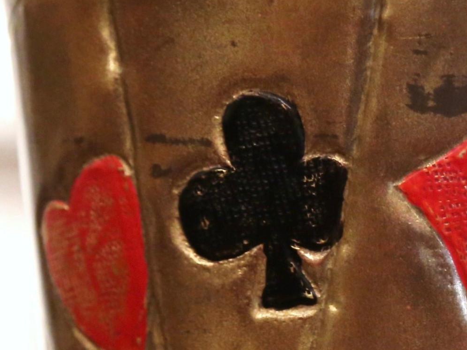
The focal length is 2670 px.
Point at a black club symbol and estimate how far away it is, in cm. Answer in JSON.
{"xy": [267, 198], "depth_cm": 60.9}
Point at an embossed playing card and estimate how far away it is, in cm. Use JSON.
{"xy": [230, 157], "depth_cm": 61.1}
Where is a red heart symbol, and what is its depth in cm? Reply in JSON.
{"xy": [101, 258], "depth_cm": 63.4}
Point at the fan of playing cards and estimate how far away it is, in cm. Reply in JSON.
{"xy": [417, 206], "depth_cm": 60.5}
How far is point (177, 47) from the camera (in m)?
0.614
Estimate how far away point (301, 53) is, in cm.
60.3
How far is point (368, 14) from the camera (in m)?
0.600
